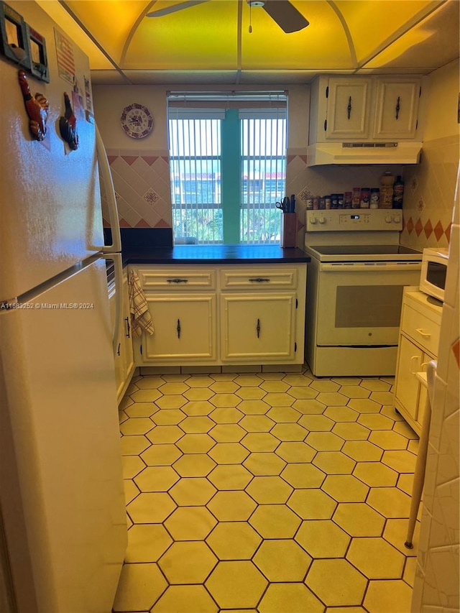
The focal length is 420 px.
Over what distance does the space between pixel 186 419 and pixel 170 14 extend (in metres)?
2.46

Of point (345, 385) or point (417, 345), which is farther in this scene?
point (345, 385)

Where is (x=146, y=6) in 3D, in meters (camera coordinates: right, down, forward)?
(-0.48, -1.74, 2.42)

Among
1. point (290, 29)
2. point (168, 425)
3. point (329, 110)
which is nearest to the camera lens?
point (290, 29)

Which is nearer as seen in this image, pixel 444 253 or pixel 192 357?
pixel 444 253

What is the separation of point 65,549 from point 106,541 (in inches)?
14.7

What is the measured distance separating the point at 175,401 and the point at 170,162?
6.19ft

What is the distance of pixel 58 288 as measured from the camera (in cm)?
93

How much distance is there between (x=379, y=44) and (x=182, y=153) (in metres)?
1.69

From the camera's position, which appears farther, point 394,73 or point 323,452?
point 394,73

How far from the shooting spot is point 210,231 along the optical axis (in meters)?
4.00

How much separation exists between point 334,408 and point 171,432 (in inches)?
40.7

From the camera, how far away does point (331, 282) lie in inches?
114

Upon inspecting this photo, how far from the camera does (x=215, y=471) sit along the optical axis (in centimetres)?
207

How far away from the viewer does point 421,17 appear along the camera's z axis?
208cm

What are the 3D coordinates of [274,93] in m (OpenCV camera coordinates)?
(0.34, -1.65, 3.24)

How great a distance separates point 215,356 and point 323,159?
1.64m

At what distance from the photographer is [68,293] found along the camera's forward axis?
3.28ft

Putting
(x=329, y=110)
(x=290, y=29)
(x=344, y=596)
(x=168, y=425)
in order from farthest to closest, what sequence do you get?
(x=329, y=110), (x=168, y=425), (x=290, y=29), (x=344, y=596)

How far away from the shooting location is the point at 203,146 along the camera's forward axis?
373 cm

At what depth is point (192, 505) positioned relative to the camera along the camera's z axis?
6.07 ft

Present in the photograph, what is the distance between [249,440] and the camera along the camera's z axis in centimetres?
232

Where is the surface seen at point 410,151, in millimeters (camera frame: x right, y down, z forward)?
(1287, -1100, 2971)
